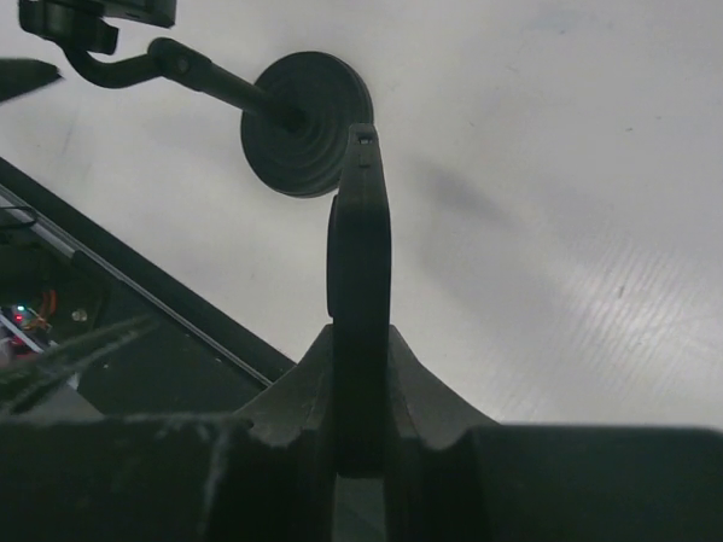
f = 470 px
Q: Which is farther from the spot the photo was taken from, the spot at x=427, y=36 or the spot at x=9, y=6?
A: The spot at x=9, y=6.
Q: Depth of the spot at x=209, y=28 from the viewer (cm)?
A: 41.0 cm.
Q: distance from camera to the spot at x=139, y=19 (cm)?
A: 20.2 cm.
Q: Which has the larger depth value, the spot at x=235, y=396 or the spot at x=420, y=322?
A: The spot at x=235, y=396.
